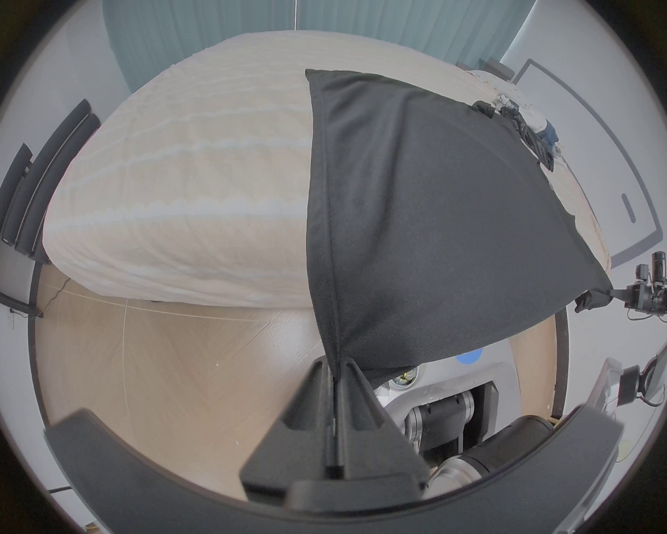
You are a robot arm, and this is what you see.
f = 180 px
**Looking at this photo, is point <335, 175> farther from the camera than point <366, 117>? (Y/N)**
N

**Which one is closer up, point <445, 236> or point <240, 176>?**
point <240, 176>

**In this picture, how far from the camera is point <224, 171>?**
13.3 cm

